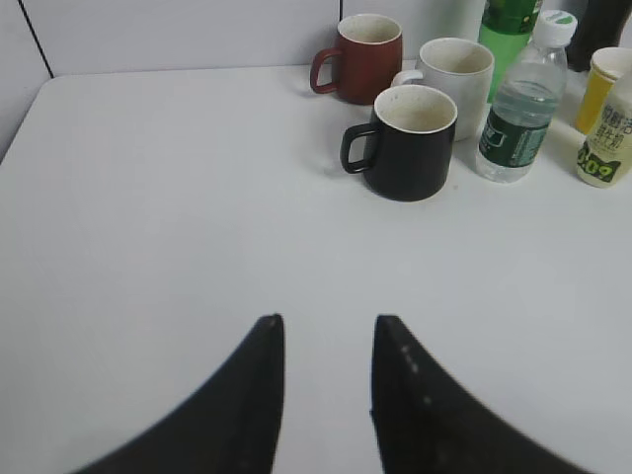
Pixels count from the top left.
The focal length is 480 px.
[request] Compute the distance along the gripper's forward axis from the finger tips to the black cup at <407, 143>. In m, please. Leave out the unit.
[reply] 0.348
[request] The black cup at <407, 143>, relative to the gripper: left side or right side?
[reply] right
